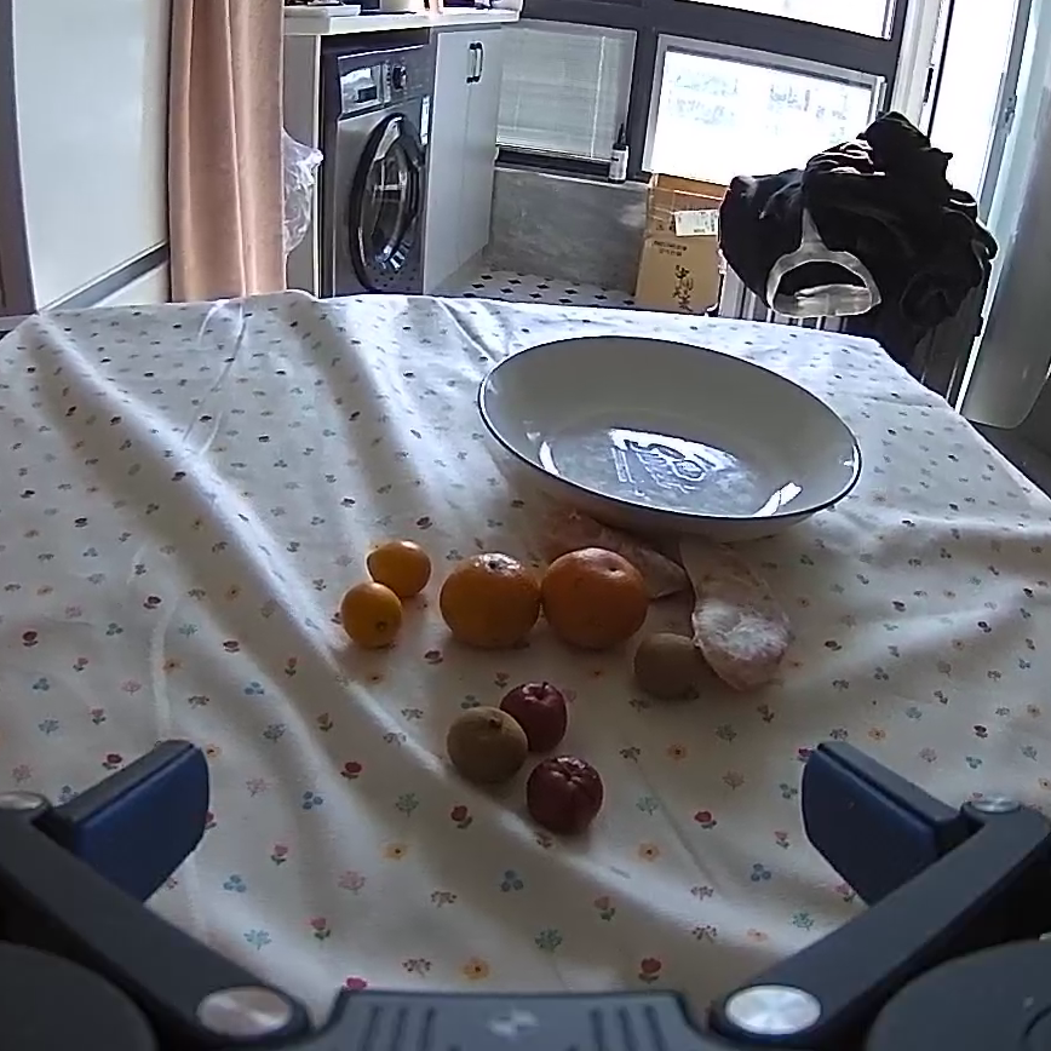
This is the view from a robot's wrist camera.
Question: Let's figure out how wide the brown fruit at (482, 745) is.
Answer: 2.7 centimetres

